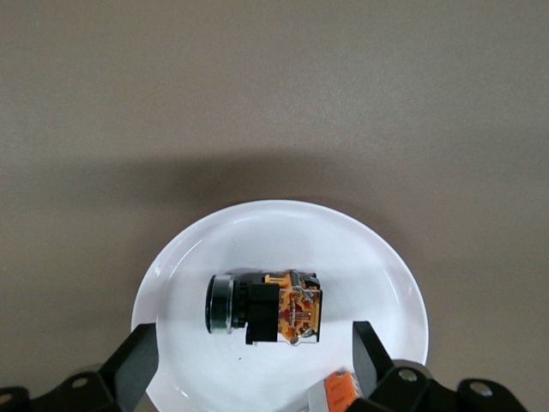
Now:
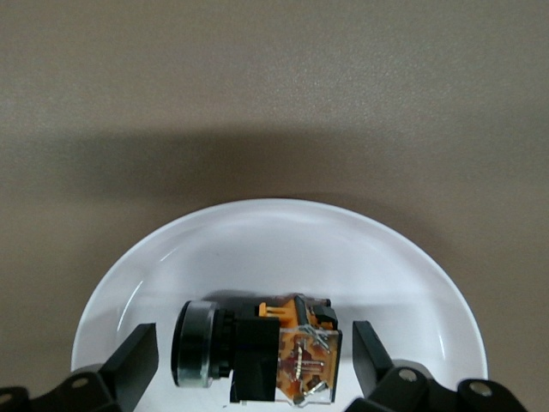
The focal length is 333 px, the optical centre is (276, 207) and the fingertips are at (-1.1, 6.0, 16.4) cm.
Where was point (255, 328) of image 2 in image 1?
[262, 290]
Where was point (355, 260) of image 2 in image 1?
[332, 243]
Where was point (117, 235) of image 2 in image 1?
[160, 231]
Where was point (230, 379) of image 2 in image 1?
[245, 329]
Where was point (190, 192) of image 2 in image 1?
[214, 197]
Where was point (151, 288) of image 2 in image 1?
[186, 268]
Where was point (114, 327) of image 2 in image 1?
[161, 296]
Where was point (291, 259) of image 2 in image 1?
[287, 243]
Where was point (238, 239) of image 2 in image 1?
[248, 229]
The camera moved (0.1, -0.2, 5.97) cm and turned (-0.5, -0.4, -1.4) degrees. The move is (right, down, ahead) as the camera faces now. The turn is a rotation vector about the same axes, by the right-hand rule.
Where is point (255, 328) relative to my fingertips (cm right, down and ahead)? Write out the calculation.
Same point in image 1: (262, 290)
Lens distortion: small
Without the rotation = (262, 290) rotated by (0.5, 0.4, 1.4) degrees = (262, 287)
Parallax in y = 287 - 328 = -41 px
Pixels from centre = 287 - 207 = 80 px
Depth = (focal length * move down - pixels from centre * move ahead) / parallax = (333 * (-0.2) - 80 * 5.97) / (-41) = (-66.6 - 477.6) / (-41) = -544.2 / (-41) = 13.3 cm
Right of the camera = (x - centre x) * depth / focal length = (255 - 276) * 13.3 / 333 = -0.8 cm
Down from the camera = (y - centre y) * depth / focal length = (328 - 207) * 13.3 / 333 = 4.8 cm
Offset = (right, down, depth) - fingertips = (-0.8, 4.8, 13.3) - (-1.1, 6.0, 16.4) = (0.3, -1.2, -3.1) cm
Would the fingertips close on that exact spot? maybe
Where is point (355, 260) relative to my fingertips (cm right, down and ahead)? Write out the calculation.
Same point in image 1: (332, 243)
Lens distortion: small
Without the rotation = (332, 243) rotated by (0.5, 0.4, 1.4) degrees = (333, 241)
Parallax in x = 333 - 355 = -22 px
Pixels from centre = 333 - 276 = 57 px
Depth = (focal length * move right - pixels from centre * move ahead) / parallax = (333 * 0.1 - 57 * 5.97) / (-22) = (33.3 - 340.29) / (-22) = -306.99 / (-22) = 14.0 cm
Right of the camera = (x - centre x) * depth / focal length = (355 - 276) * 14.0 / 333 = 3.3 cm
Down from the camera = (y - centre y) * depth / focal length = (260 - 207) * 14.0 / 333 = 2.2 cm
Offset = (right, down, depth) - fingertips = (3.3, 2.2, 14.0) - (-1.1, 6.0, 16.4) = (4.4, -3.8, -2.4) cm
Would the fingertips close on that exact spot? no
